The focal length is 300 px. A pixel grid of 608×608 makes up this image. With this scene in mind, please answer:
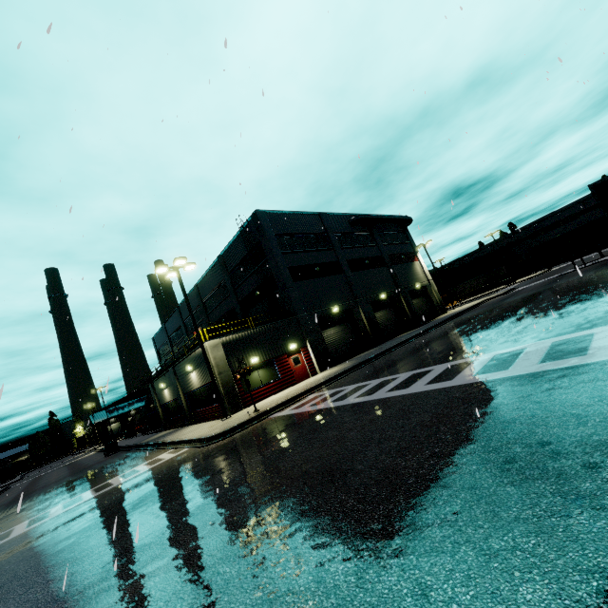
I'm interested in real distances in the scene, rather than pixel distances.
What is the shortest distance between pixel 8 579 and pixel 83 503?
5680mm

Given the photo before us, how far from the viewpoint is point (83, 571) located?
5.24m

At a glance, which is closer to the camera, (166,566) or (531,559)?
(531,559)

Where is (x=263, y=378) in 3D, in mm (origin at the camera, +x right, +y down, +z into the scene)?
(-2843, 5251, 21406)

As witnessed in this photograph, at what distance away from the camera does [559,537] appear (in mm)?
2357

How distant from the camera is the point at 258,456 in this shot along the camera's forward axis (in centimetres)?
808

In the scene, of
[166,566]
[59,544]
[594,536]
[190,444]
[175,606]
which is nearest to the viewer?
[594,536]

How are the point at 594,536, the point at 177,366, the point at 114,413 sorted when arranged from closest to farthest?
the point at 594,536
the point at 177,366
the point at 114,413

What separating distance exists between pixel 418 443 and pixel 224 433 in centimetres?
1033

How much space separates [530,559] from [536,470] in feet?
4.01

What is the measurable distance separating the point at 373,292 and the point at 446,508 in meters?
30.4

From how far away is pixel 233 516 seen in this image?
16.6ft

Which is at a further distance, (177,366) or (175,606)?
(177,366)

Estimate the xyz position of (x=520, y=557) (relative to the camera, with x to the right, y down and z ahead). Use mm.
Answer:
(1651, 1934, 2322)

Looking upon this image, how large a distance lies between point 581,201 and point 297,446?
85396 millimetres

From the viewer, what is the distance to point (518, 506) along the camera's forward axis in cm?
282

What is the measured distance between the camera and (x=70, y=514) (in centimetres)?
1019

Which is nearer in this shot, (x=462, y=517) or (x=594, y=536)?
(x=594, y=536)

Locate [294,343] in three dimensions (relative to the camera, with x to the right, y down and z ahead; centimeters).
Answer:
(-71, 311, 2400)

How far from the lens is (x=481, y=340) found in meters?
12.0

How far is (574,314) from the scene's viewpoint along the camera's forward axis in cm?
997

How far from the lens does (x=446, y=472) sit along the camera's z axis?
12.6ft

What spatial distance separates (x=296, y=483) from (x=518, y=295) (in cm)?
2802
